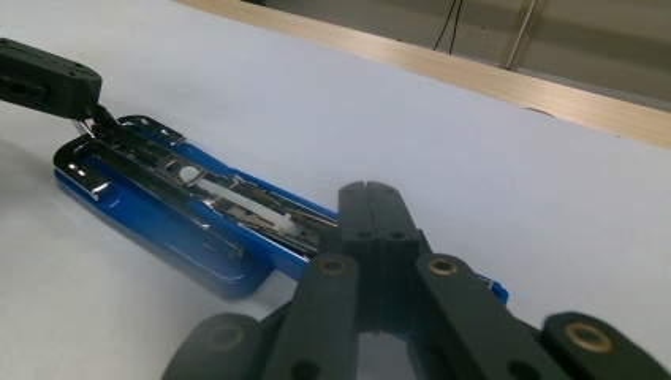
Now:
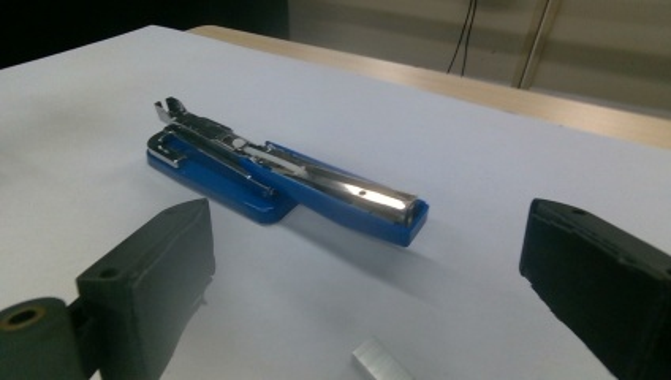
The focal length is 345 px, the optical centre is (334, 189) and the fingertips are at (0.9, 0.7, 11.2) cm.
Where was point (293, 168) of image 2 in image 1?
[272, 218]
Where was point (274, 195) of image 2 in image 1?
[244, 257]
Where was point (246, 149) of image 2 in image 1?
[200, 184]
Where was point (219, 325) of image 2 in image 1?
out of view
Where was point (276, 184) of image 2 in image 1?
[246, 242]
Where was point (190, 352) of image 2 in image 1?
out of view
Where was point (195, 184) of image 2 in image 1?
[126, 229]
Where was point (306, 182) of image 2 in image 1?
[293, 245]
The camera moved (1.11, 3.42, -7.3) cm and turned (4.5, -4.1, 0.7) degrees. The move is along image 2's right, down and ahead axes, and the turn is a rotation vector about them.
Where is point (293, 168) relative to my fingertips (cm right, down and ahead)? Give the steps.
Match in image 1: (272, 218)
Lens distortion: small
With the camera's turn undone = (272, 218) rotated by (-4.5, 4.1, -0.7) degrees = (297, 246)
Shift in y = 246 - 168 = 78 px
Pixels from centre = 246 - 189 = 57 px
Depth = (focal length * move down - pixels from centre * move ahead) / shift = (345 * 3.42 - 57 * (-7.3)) / 78 = (1179.9 - (-416.1)) / 78 = 1596 / 78 = 20.5 cm
Right of the camera = (x - centre x) * depth / focal length = (293 - 334) * 20.5 / 345 = -2.4 cm
Down from the camera = (y - centre y) * depth / focal length = (168 - 189) * 20.5 / 345 = -1.2 cm
From the fingertips = (right, down, depth) - fingertips = (-2.4, -1.2, 20.5) - (0.9, 0.7, 11.2) = (-3.3, -1.9, 9.3) cm
Between the fingers? no
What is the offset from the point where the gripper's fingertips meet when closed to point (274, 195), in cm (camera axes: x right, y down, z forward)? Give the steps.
Match in image 1: (244, 257)
Lens distortion: small
With the camera's turn undone = (244, 257) rotated by (-4.5, 4.1, -0.7) degrees = (270, 285)
Shift in y = 285 - 195 = 90 px
Pixels from centre = 285 - 189 = 96 px
Depth = (focal length * move down - pixels from centre * move ahead) / shift = (345 * 3.42 - 96 * (-7.3)) / 90 = (1179.9 - (-700.8)) / 90 = 1880.7 / 90 = 20.9 cm
Right of the camera = (x - centre x) * depth / focal length = (274 - 334) * 20.9 / 345 = -3.6 cm
Down from the camera = (y - centre y) * depth / focal length = (195 - 189) * 20.9 / 345 = 0.4 cm
From the fingertips = (right, down, depth) - fingertips = (-3.6, 0.4, 20.9) - (0.9, 0.7, 11.2) = (-4.5, -0.3, 9.7) cm
Between the fingers? no
